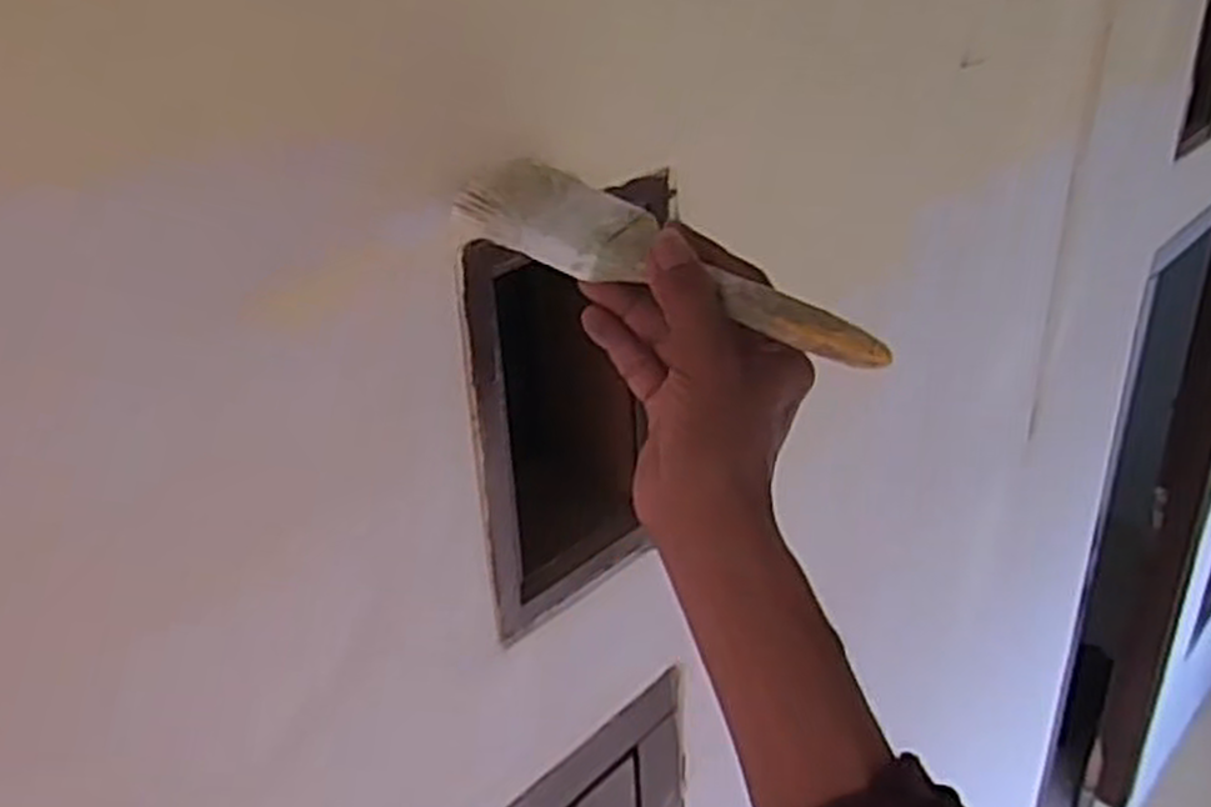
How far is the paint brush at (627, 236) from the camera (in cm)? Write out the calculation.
Edge pixels: (473, 183), (889, 365)
Real span across the view: about 20.3 cm
Apparent span = sqrt((889 - 473)^2 + (365 - 183)^2) = 454 px
Focal length: about 1000 px
Distance from the camera = focal length * real span / apparent span = 1000 * 20.3 / 454 = 44.7 cm
